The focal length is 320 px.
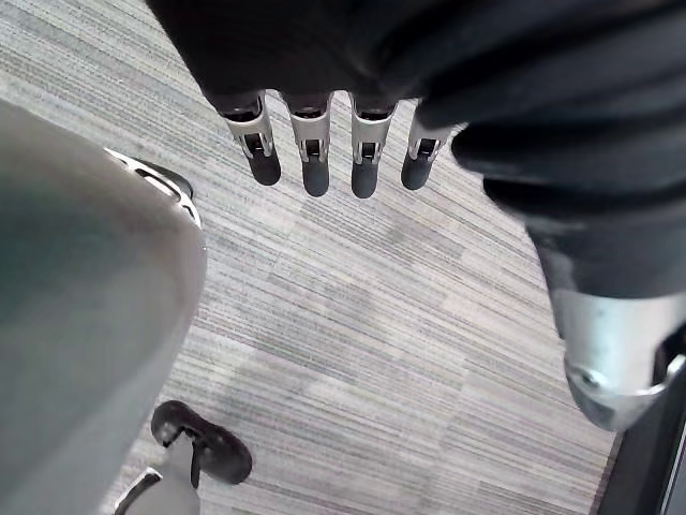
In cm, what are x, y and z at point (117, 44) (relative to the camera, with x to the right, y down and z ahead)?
(-36.2, -34.3, 50.0)

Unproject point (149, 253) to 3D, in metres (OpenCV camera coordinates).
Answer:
(-0.095, -0.006, 0.153)

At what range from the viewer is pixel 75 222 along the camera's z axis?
0.120 m

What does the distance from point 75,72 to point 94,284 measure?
573 mm

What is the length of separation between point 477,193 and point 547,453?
604 mm

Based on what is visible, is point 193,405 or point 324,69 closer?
point 324,69

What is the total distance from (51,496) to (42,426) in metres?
0.033

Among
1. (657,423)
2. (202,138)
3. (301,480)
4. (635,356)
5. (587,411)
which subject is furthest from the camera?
(657,423)

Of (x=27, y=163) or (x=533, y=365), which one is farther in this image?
(x=533, y=365)

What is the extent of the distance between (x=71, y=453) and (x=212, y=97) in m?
0.126

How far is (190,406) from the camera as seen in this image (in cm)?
53.7

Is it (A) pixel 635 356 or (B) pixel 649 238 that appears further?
(A) pixel 635 356

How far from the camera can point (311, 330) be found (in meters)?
0.589

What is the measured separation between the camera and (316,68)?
0.242 feet

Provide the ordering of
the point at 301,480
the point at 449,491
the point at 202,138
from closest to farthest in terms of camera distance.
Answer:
the point at 202,138, the point at 301,480, the point at 449,491

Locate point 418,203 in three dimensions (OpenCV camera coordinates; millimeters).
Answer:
(133, -128, 651)

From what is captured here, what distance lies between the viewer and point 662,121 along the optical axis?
2.00 inches

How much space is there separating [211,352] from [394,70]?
1.861 ft

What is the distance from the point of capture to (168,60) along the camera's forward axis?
1.704 ft

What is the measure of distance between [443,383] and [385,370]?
5.21 inches

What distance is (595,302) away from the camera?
8.2 cm

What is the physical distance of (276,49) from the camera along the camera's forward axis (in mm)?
70

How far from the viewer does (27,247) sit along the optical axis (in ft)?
0.321
